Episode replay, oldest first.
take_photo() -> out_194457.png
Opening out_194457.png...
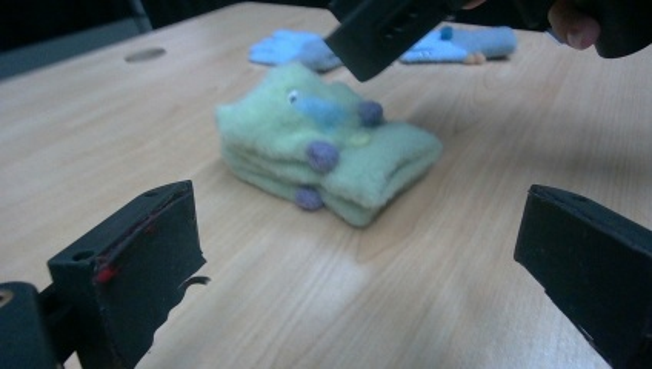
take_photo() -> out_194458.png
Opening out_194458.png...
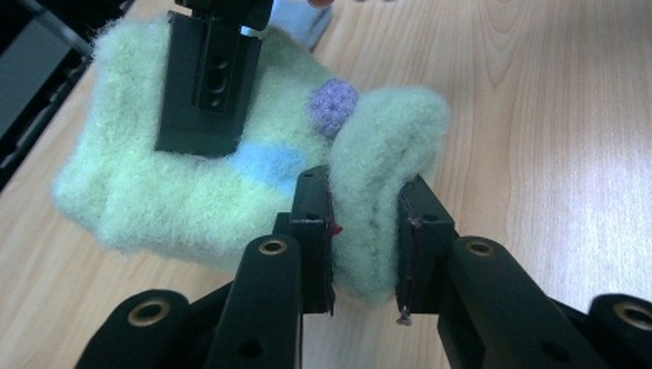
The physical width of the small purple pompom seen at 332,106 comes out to 1 cm.
